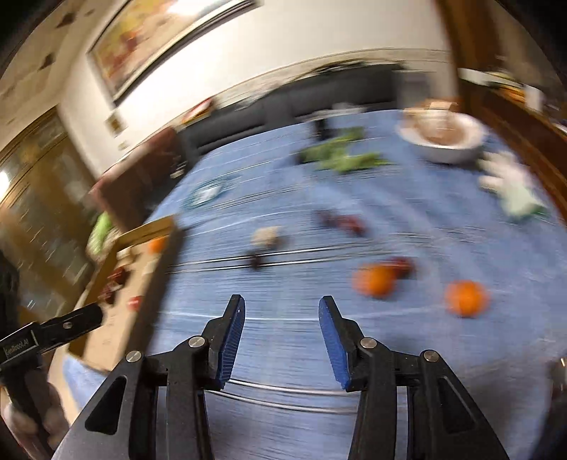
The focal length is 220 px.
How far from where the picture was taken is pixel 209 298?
25.5cm

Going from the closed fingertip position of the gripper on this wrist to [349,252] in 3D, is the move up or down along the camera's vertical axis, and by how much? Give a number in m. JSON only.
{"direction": "up", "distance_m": 0.027}

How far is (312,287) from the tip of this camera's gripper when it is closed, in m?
0.09

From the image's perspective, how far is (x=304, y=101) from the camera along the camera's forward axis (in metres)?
1.09

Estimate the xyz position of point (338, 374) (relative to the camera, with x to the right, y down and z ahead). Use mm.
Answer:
(23, 51, 72)

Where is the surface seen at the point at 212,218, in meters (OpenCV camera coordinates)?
(-0.125, -0.047, 0.387)

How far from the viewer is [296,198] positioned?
332 mm

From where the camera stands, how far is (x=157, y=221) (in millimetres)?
387

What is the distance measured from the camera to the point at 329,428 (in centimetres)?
11.7

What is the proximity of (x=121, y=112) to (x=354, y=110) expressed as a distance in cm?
241.2

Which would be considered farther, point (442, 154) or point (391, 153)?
point (391, 153)

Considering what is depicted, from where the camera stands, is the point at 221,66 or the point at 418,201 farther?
the point at 221,66

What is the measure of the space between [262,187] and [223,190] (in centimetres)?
10.8

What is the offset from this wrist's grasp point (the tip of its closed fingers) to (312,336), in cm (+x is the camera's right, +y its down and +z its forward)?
(2.8, 4.6, 5.2)

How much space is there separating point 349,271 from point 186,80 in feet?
6.48

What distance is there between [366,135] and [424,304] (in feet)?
1.33

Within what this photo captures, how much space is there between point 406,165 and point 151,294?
447 mm

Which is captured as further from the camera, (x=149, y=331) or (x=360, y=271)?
(x=149, y=331)

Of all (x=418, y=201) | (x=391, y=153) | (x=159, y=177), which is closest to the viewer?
(x=418, y=201)

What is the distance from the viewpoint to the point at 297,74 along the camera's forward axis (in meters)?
1.15

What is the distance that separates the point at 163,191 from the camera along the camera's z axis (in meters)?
1.45

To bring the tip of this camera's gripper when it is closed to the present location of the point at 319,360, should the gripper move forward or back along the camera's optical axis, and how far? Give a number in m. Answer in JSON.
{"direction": "forward", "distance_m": 0.033}

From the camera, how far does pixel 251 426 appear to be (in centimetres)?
13.4

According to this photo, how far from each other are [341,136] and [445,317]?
41.3 centimetres

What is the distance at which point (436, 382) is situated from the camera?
0.05 meters

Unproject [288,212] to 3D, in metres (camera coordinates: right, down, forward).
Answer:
(0.012, -0.046, 0.316)

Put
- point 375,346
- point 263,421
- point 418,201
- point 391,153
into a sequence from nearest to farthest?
point 375,346, point 263,421, point 418,201, point 391,153
